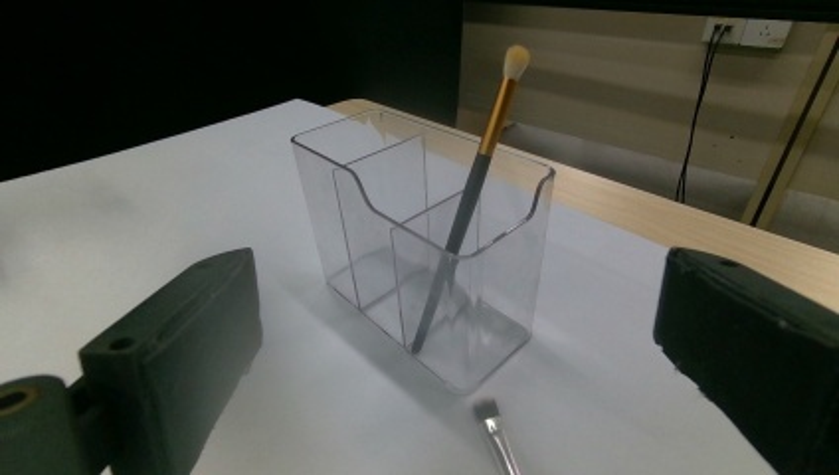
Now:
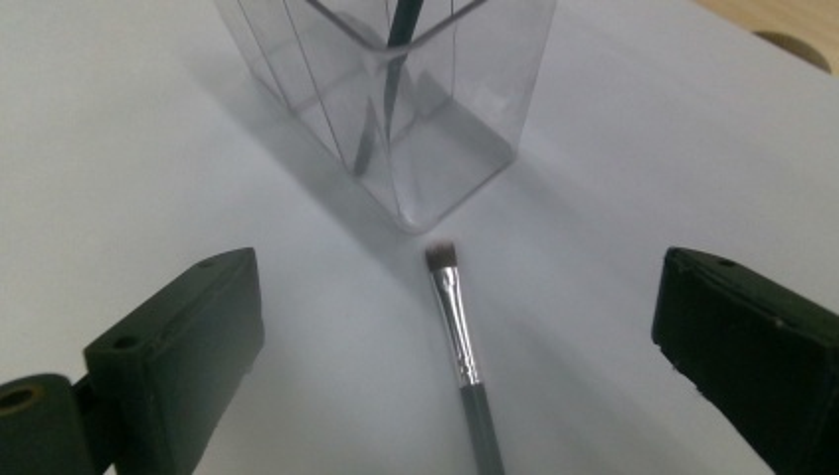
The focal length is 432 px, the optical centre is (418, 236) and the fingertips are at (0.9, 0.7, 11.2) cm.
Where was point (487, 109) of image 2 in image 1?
[506, 306]
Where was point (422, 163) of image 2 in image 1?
[466, 339]
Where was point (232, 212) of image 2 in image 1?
[312, 383]
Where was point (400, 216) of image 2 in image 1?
[450, 383]
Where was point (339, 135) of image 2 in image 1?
[404, 318]
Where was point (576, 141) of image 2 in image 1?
[573, 326]
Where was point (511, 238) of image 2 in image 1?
[538, 395]
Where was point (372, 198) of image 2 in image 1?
[427, 369]
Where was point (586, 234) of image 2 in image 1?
[595, 389]
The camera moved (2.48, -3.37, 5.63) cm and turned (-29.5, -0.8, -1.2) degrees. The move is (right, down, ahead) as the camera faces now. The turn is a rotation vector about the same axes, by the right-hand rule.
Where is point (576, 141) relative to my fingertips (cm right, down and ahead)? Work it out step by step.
Match in image 1: (573, 326)
Lens distortion: small
With the camera's turn undone = (573, 326) rotated by (29.5, 0.8, 1.2) degrees = (585, 101)
Shift in y = 101 − 141 = -40 px
Pixels from centre = 101 − 236 = -135 px
Depth = (focal length × move down − pixels from centre × move ahead) ÷ shift = (432 × (-3.37) − (-135) × 5.63) ÷ (-40) = (-1455.84 − (-760.05)) ÷ (-40) = -695.79 ÷ (-40) = 17.4 cm
Right of the camera = (x − centre x) × depth ÷ focal length = (576 − 418) × 17.4 ÷ 432 = 6.4 cm
Down from the camera = (y − centre y) × depth ÷ focal length = (141 − 236) × 17.4 ÷ 432 = -3.8 cm
Offset = (right, down, depth) − fingertips = (6.4, -3.8, 17.4) − (0.9, 0.7, 11.2) = (5.5, -4.5, 6.2) cm
Would the fingertips close on that exact spot? no
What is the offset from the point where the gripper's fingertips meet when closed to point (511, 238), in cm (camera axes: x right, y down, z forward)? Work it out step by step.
Match in image 1: (538, 395)
Lens distortion: small
With the camera's turn undone = (538, 395) rotated by (29.5, 0.8, 1.2) degrees = (537, 168)
Shift in y = 168 − 238 = -70 px
Pixels from centre = 168 − 236 = -68 px
Depth = (focal length × move down − pixels from centre × move ahead) ÷ shift = (432 × (-3.37) − (-68) × 5.63) ÷ (-70) = (-1455.84 − (-382.84)) ÷ (-70) = -1073 ÷ (-70) = 15.3 cm
Right of the camera = (x − centre x) × depth ÷ focal length = (511 − 418) × 15.3 ÷ 432 = 3.3 cm
Down from the camera = (y − centre y) × depth ÷ focal length = (238 − 236) × 15.3 ÷ 432 = 0.1 cm
Offset = (right, down, depth) − fingertips = (3.3, 0.1, 15.3) − (0.9, 0.7, 11.2) = (2.4, -0.6, 4.1) cm
Would the fingertips close on that exact spot? no
